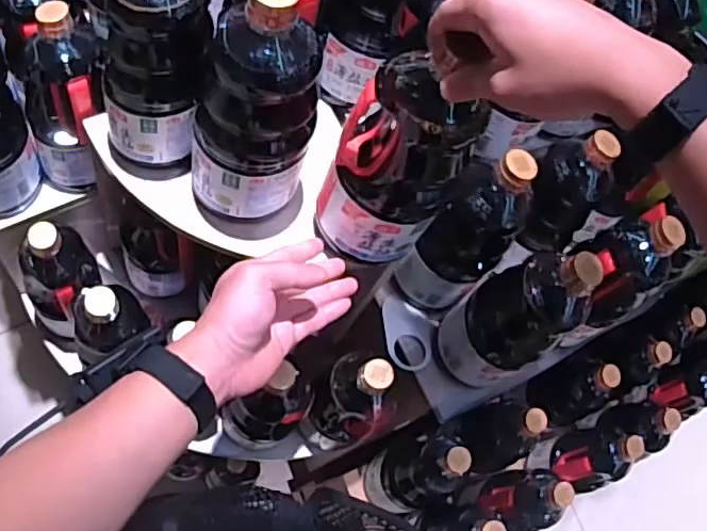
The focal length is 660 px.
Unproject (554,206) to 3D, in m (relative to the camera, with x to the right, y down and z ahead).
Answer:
(0.230, -0.069, 0.728)

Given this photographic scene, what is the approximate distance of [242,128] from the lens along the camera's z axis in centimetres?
51.2

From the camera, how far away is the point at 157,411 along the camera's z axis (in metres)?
0.40

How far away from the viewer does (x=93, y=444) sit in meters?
0.36

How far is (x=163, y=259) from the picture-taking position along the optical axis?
0.77 metres

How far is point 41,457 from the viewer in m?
0.34

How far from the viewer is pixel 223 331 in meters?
0.45

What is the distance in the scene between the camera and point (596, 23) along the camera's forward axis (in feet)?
1.09

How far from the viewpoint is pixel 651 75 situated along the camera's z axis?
0.32m

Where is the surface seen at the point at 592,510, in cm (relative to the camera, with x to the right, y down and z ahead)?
(65.7, 62.2, 159.1)

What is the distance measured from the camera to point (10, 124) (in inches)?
25.30

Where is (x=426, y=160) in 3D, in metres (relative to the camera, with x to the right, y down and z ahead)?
(0.056, -0.080, 0.496)
